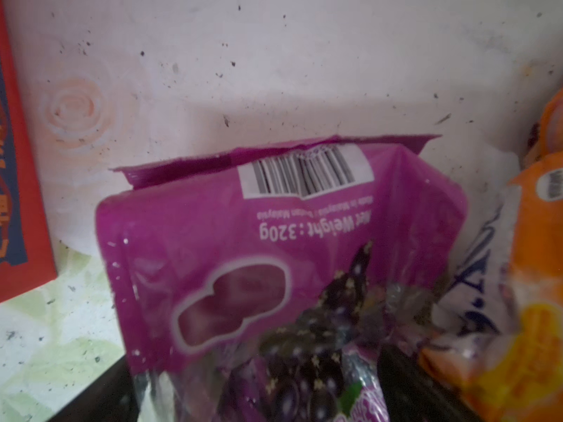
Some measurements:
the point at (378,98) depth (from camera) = 0.152 meters.
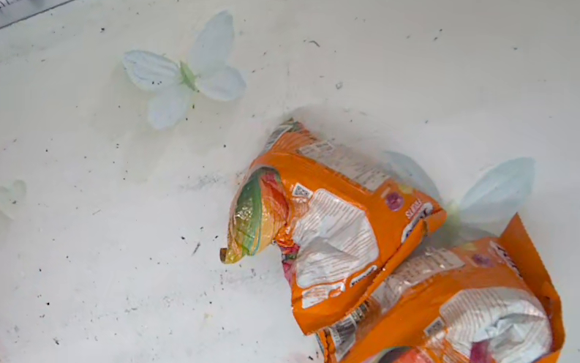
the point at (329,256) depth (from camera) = 0.312 meters.
